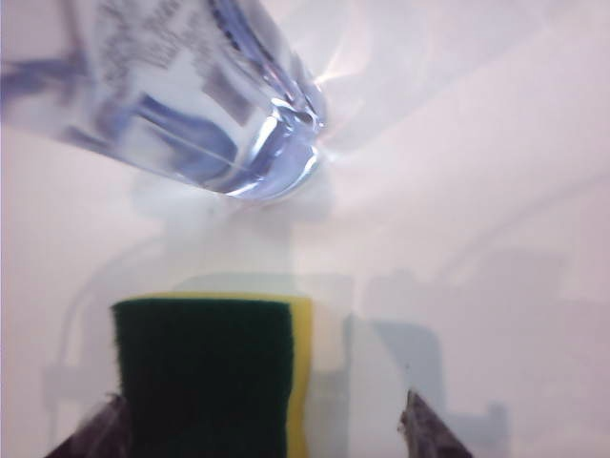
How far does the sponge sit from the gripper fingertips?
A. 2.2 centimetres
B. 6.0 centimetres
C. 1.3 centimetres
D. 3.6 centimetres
B
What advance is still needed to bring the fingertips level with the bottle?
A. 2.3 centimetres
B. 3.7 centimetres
B
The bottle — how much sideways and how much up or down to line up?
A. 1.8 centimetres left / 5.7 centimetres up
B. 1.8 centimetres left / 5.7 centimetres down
A
